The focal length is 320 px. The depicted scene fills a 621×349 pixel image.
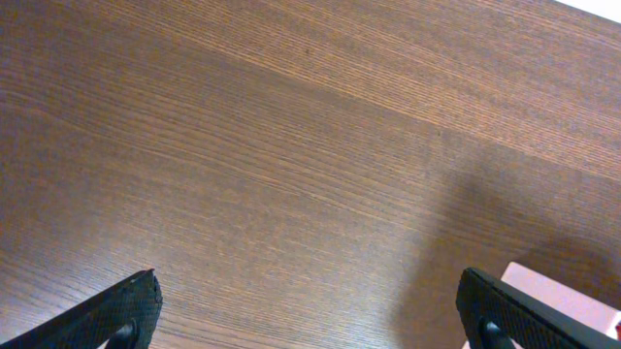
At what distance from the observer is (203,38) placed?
289 mm

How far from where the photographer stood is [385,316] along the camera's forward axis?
1.015 ft

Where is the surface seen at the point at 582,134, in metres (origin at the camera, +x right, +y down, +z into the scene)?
(0.269, -0.041, 0.310)

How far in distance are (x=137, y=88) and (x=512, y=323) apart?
12.61 inches

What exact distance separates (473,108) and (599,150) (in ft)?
0.447

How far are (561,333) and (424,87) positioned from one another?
0.274m

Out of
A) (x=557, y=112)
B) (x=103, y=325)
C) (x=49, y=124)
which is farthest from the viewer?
(x=557, y=112)

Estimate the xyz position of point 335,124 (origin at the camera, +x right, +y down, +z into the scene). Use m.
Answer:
(0.022, -0.048, 0.298)

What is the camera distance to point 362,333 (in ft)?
1.014

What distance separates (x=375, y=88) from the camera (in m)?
0.298

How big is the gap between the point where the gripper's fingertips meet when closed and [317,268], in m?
0.216

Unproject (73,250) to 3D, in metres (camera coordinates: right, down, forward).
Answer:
(-0.223, 0.071, 0.292)

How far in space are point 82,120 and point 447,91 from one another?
13.50 inches

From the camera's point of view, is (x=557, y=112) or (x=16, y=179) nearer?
(x=16, y=179)

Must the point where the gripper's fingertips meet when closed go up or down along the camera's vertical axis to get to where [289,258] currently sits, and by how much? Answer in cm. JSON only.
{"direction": "down", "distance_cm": 4.6}

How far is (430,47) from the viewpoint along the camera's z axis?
299 millimetres

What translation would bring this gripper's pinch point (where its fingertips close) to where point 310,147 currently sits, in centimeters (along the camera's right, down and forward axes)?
(-0.1, -6.0, 20.3)

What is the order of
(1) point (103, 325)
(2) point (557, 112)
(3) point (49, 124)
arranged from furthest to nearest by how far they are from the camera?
(2) point (557, 112) → (3) point (49, 124) → (1) point (103, 325)

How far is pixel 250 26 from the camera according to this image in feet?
0.952

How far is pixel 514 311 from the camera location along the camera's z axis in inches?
2.76

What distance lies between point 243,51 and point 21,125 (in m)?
0.213

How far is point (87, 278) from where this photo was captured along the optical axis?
29.4cm

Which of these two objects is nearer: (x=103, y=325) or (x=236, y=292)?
(x=103, y=325)

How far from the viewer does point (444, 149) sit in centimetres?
30.4

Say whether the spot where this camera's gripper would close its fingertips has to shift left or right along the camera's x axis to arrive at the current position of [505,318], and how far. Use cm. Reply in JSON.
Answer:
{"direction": "right", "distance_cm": 4.7}

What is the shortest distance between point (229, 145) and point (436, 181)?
0.201 meters

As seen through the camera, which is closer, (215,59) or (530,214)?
(215,59)
